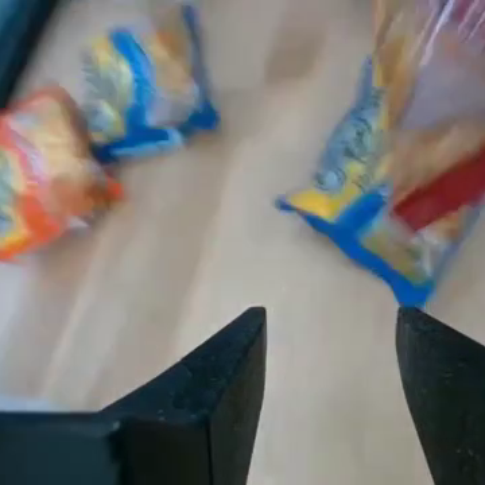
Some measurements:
<question>If a scanner moves across this frame right to left, which of the blue-and-yellow plastic ramen packet seen at (148, 107) or the blue-and-yellow Maruchan packet seen at (341, 204) gets scanned earlier?</question>
<answer>the blue-and-yellow Maruchan packet</answer>
<question>For the blue-and-yellow plastic ramen packet seen at (148, 107) to have a smaller x coordinate than the blue-and-yellow Maruchan packet seen at (341, 204), which way must the x-axis increase across the image: left or right?</question>
<answer>right</answer>
